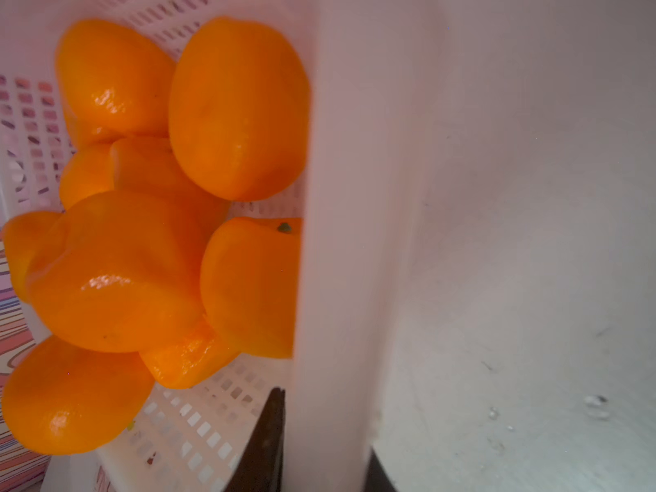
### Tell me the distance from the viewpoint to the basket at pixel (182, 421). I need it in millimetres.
168 millimetres.

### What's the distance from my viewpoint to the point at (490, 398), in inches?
5.8 inches.

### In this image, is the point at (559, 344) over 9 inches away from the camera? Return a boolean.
False

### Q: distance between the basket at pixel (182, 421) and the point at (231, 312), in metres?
0.109 metres.

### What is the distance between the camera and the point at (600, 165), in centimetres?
12.6 centimetres.

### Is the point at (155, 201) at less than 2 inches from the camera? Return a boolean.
False

